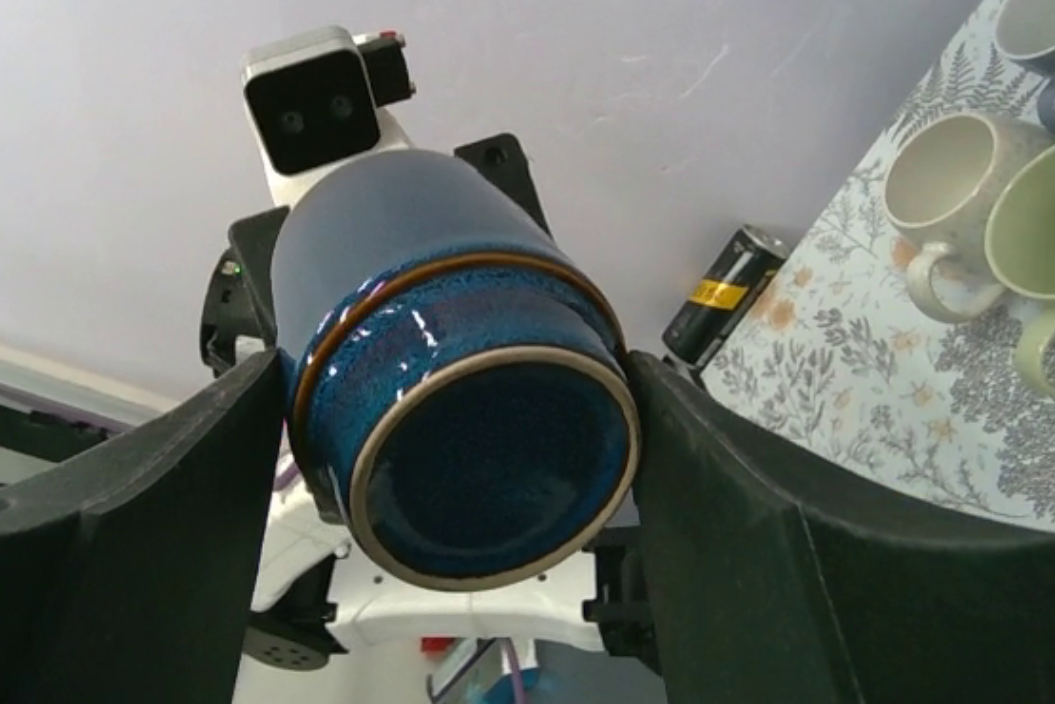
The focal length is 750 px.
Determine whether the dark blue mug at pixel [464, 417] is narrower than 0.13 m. yes
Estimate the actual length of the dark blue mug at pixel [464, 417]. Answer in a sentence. I'd put the dark blue mug at pixel [464, 417] at 0.092 m.
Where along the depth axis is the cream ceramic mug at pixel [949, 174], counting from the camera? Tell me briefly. Roughly 0.453 m.
